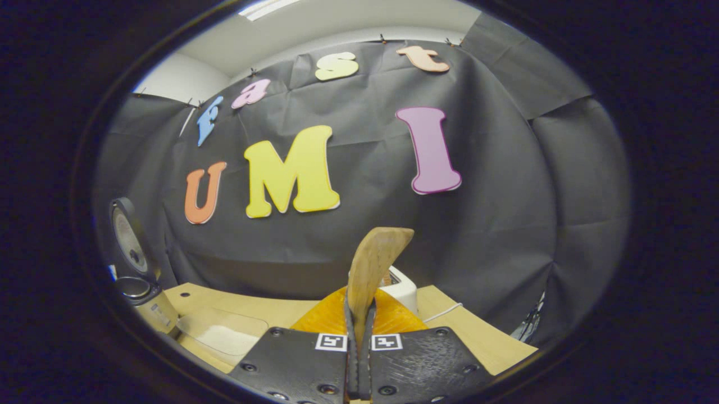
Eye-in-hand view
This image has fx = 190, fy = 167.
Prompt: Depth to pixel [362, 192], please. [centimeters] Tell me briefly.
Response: I'd estimate 54.0 centimeters.

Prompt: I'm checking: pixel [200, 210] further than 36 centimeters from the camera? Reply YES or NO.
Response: YES.

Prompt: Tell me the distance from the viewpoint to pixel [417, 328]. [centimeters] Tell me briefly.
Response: Depth: 8.0 centimeters.

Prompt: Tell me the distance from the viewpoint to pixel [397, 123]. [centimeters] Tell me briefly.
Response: It's 51.8 centimeters away.

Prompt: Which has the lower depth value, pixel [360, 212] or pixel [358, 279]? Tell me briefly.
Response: Pixel [358, 279], I think.

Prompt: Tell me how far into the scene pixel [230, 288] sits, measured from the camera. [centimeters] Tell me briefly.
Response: It's roughly 61.8 centimeters from the lens.

